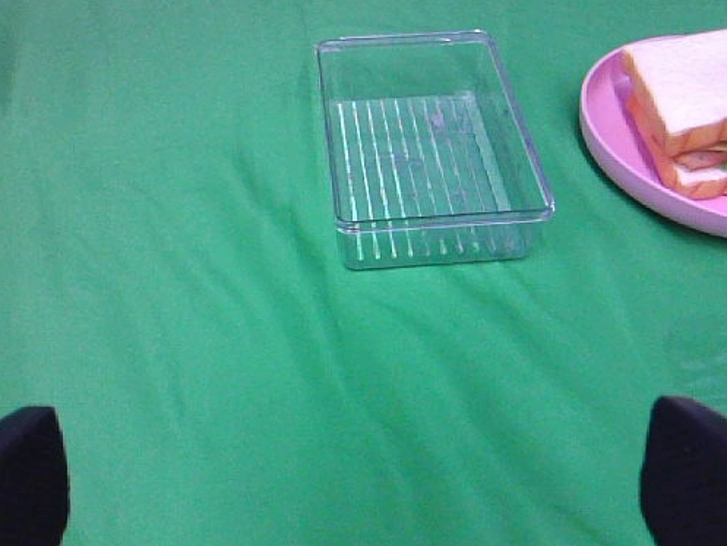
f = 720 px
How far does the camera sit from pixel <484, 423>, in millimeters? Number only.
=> 393
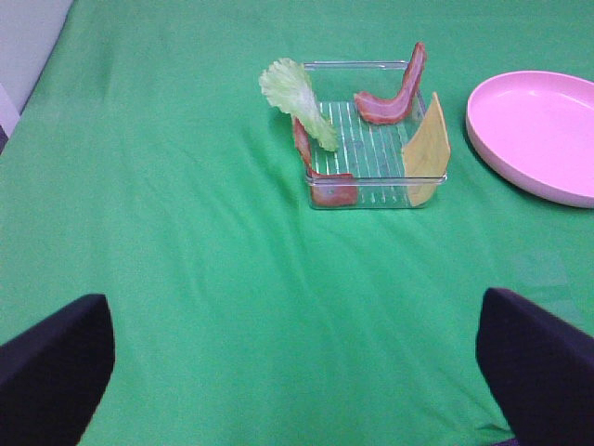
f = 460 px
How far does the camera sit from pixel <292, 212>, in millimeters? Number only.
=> 456
